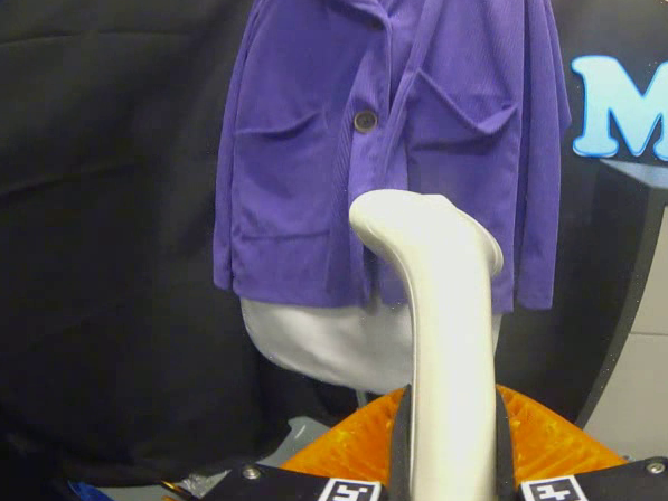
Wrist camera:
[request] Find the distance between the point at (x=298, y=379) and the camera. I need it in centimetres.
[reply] 119.2
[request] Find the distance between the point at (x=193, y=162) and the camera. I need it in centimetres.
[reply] 86.6
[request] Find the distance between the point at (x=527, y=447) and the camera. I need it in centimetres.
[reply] 7.9
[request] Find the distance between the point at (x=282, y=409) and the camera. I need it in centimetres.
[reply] 115.3
